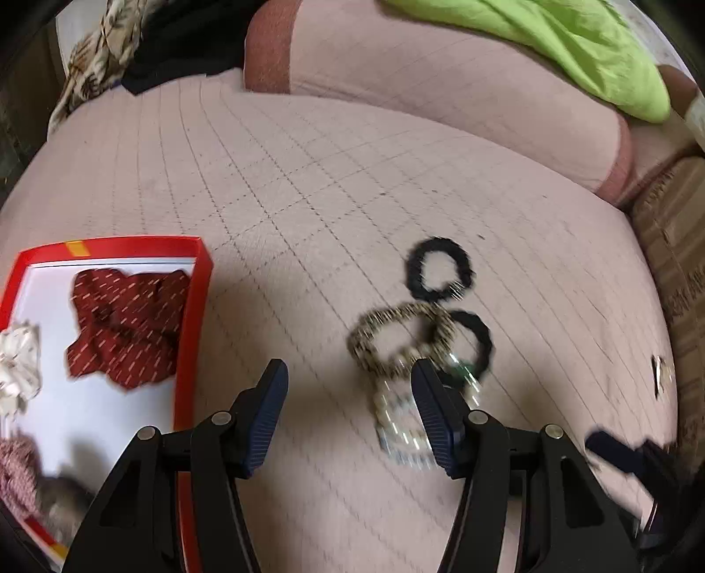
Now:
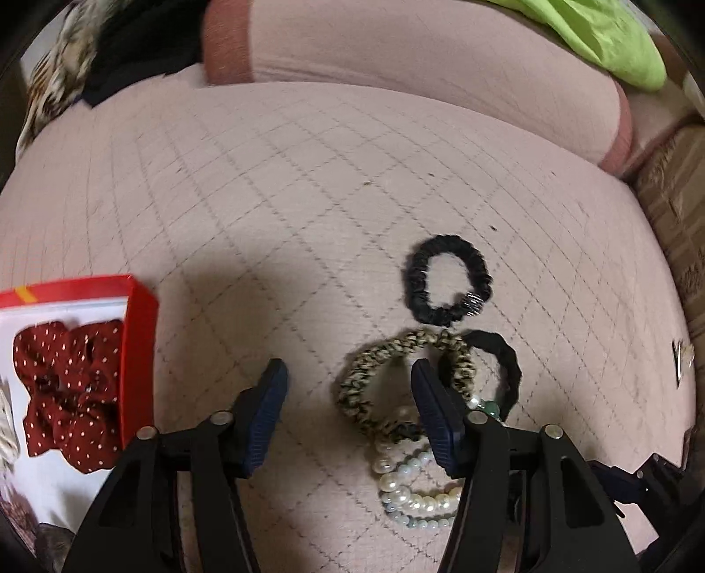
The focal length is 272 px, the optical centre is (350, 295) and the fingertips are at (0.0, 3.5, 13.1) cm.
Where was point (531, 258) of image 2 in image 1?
[512, 264]
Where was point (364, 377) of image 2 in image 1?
[371, 331]
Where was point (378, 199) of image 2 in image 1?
[391, 206]
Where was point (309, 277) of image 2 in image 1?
[335, 257]
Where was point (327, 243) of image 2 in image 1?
[350, 235]
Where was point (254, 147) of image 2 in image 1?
[294, 155]
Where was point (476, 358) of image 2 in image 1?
[457, 330]
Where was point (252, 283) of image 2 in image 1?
[291, 257]
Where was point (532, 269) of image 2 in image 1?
[512, 271]
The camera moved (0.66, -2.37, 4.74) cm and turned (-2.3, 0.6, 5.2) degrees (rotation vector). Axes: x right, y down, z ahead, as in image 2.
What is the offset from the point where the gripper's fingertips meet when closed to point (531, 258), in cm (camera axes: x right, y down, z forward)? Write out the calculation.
Match in image 1: (512, 264)
Lens distortion: too large to triangulate
Depth by eye ≈ 17.1 cm
Right of the camera ≈ 13.7 cm
Down from the camera ≈ -2.8 cm
From the fingertips = (right, down, depth) − fingertips = (13.7, -2.8, 17.1) − (0.0, 3.5, 13.1) = (13.7, -6.3, 4.0) cm
Between the fingers? no
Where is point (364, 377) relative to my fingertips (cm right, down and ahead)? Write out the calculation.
Match in image 1: (371, 331)
Lens distortion: small
With the camera's turn undone = (371, 331) rotated by (2.3, -0.6, -5.2) degrees = (371, 318)
Shift in y = 318 − 377 = -59 px
Pixels from centre = 318 − 295 = 23 px
Depth = (focal length × move down − pixels from centre × move ahead) / shift = (272 × (-2.37) − 23 × 4.74) / (-59) = (-644.64 − 109.02) / (-59) = -753.66 / (-59) = 12.8 cm
Right of the camera = (x − centre x) × depth / focal length = (364 − 350) × 12.8 / 272 = 0.7 cm
Down from the camera = (y − centre y) × depth / focal length = (377 − 295) × 12.8 / 272 = 3.9 cm
From the fingertips = (right, down, depth) − fingertips = (0.7, 3.9, 12.8) − (0.0, 3.5, 13.1) = (0.7, 0.4, -0.3) cm
Between the fingers? yes
